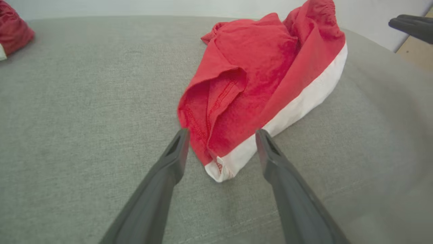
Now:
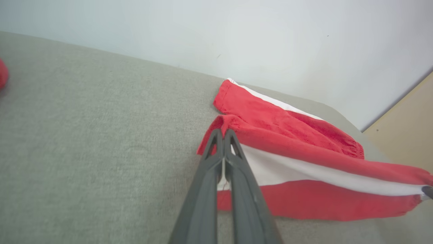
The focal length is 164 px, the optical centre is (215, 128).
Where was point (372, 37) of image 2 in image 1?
out of view
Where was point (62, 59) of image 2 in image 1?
[69, 18]
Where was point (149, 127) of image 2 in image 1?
[140, 42]
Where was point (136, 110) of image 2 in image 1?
[129, 34]
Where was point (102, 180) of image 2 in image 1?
[108, 70]
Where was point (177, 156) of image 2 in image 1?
[164, 54]
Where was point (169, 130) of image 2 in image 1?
[158, 42]
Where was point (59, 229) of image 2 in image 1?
[83, 93]
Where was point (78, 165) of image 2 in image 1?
[91, 64]
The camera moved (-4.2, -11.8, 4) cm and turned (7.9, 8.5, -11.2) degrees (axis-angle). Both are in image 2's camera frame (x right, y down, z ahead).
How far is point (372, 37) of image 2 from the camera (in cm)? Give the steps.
Match in image 1: out of view, so can't triangulate
Depth by eye ≈ 64.1 cm
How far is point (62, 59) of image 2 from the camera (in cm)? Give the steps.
Match in image 1: (69, 18)
Lens distortion: too large to triangulate
Depth by eye ≈ 24.1 cm
